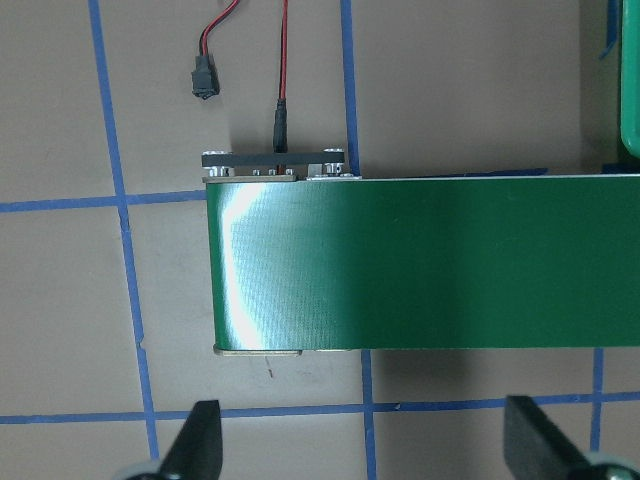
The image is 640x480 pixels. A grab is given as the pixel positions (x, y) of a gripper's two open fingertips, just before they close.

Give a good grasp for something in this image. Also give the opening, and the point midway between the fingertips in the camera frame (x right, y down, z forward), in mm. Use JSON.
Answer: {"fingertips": [[184, 79], [226, 73]], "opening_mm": 41, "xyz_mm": [-113, -158, 445]}

